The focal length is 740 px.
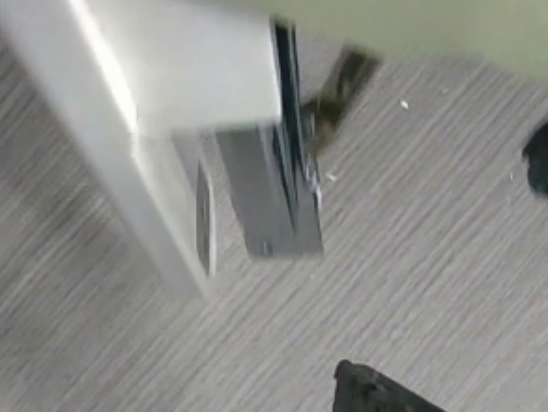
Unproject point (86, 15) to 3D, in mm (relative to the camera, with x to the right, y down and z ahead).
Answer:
(-19, -19, 73)

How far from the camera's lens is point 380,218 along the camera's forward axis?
0.253 metres

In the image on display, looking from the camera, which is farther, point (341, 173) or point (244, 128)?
point (341, 173)

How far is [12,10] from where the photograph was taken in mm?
70

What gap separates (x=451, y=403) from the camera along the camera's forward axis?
0.890ft

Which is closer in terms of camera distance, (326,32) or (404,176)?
(326,32)

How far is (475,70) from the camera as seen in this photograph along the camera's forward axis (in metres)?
0.263

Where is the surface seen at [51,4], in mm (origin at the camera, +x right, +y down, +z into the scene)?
(-21, -19, 70)

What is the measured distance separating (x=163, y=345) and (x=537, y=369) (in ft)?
0.479

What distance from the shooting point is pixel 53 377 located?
0.701 feet

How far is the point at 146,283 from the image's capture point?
0.732 ft

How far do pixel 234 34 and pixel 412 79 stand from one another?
0.184 m

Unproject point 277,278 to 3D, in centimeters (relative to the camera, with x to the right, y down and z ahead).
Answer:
(0.1, 2.4, 24.0)

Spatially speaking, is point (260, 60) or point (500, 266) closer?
point (260, 60)

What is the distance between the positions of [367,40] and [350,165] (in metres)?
0.171

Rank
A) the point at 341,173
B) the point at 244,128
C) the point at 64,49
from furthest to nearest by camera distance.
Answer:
1. the point at 341,173
2. the point at 244,128
3. the point at 64,49

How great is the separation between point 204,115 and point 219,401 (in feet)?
0.547

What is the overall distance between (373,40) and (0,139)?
0.504 ft

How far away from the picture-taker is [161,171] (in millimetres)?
101

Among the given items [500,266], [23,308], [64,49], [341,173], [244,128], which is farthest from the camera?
[500,266]

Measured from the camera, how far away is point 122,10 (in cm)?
7.4

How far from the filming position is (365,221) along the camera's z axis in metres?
0.251
